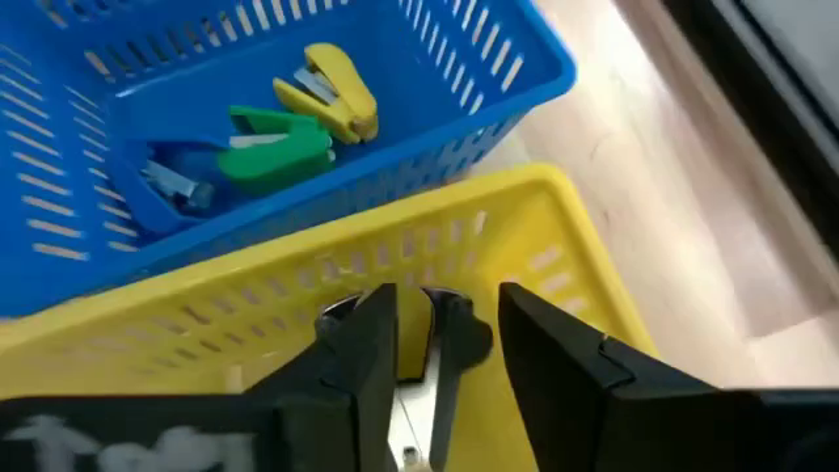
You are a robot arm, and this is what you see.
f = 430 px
> How far is the yellow basket located at x=188, y=333 displaced sideways from the gripper fingers?
1. right 7.1 cm
2. left 7.1 cm
2. left 7.1 cm
> What's the z-distance of the yellow basket located at x=188, y=333 from the camera?
1. 18.1 cm
2. 6.9 cm
3. 11.1 cm
4. 29.5 cm
3. 11.1 cm
